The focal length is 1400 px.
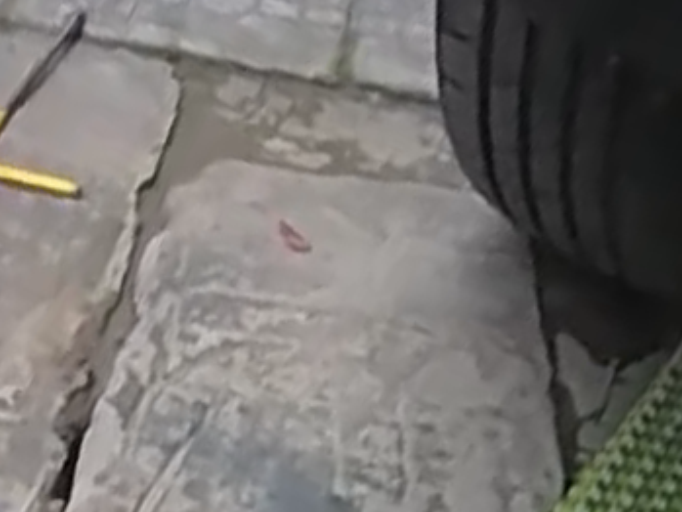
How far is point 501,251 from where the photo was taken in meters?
1.000

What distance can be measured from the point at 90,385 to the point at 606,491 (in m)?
0.308

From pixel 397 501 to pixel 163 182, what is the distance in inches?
14.18

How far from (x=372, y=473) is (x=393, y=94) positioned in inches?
17.70

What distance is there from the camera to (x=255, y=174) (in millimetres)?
1069

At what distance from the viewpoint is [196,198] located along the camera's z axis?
1.020 meters

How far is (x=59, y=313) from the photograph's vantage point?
0.884 m

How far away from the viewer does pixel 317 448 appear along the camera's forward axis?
81.0 centimetres

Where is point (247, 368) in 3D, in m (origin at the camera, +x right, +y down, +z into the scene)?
(-0.058, 0.069, 0.861)

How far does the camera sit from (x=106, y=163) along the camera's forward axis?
1.037m

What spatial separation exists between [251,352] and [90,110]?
1.047 ft

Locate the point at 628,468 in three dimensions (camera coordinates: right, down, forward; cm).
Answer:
(16.4, 12.2, 81.4)

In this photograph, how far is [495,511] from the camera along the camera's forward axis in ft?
2.587

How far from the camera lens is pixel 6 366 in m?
0.833

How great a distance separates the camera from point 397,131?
1138 millimetres

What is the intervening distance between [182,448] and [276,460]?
0.054 metres

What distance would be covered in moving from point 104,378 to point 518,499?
257 millimetres

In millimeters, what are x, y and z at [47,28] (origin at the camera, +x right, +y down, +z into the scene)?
(-249, -193, 1185)
